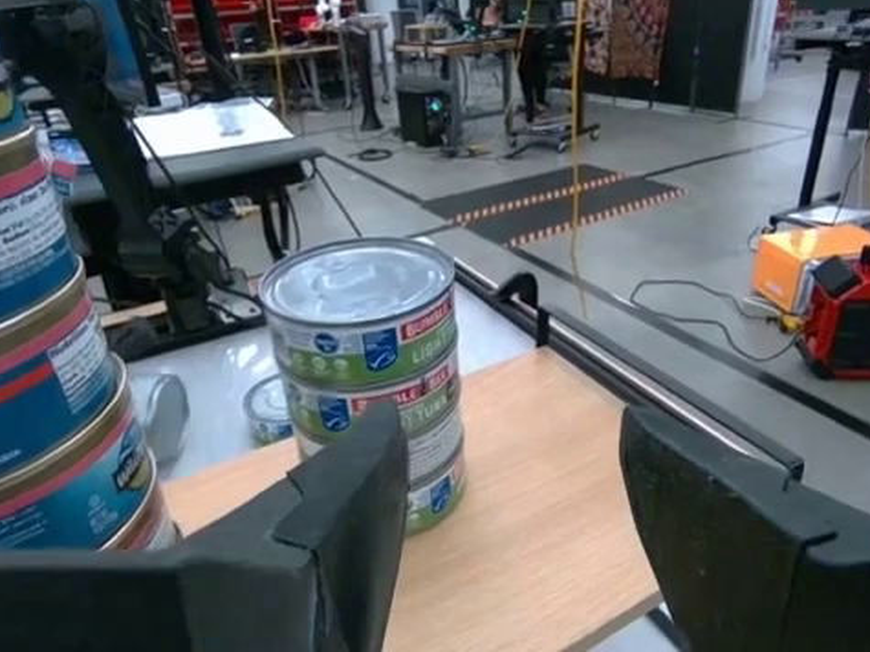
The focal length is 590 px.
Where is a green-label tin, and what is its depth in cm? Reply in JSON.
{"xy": [330, 411], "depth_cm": 25.0}
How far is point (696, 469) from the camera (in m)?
0.08
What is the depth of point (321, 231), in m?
3.69
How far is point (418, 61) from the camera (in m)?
5.67
